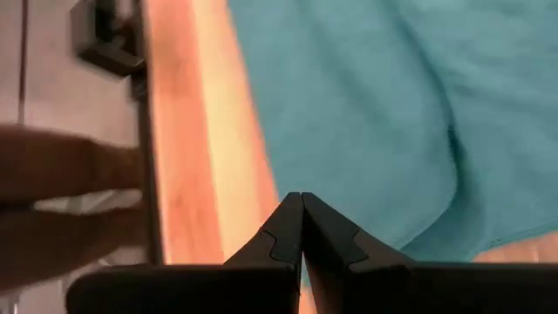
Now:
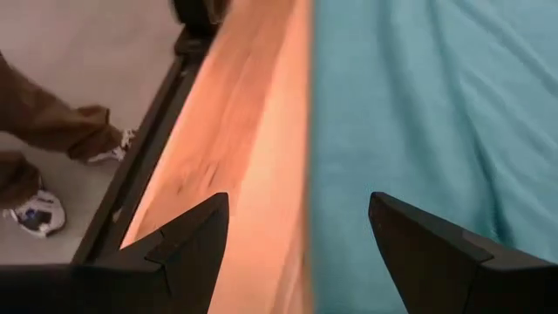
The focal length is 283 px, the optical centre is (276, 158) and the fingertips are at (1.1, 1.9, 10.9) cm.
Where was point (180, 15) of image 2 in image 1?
[119, 74]
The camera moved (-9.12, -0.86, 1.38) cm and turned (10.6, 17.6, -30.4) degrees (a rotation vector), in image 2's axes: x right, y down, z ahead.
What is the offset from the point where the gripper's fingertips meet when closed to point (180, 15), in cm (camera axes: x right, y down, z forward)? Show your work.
Same point in image 1: (119, 74)
Lens distortion: small
With the camera's turn undone = (119, 74) rotated by (-10.6, -17.6, 30.4) degrees = (67, 14)
Parallax in x = 67 - 180 = -113 px
Pixels from centre = 67 - 276 = -209 px
Depth = (focal length · move right - pixels from centre · move ahead) / parallax = (283 · (-9.12) - (-209) · 1.38) / (-113) = (-2580.96 - (-288.42)) / (-113) = -2292.54 / (-113) = 20.3 cm
Right of the camera = (x - centre x) · depth / focal length = (180 - 276) · 20.3 / 283 = -6.9 cm
Down from the camera = (y - centre y) · depth / focal length = (15 - 158) · 20.3 / 283 = -10.3 cm
Offset = (right, down, depth) - fingertips = (-6.9, -10.3, 20.3) - (1.1, 1.9, 10.9) = (-8.0, -12.2, 9.4) cm
If I closed now, would that point be between the fingertips? no
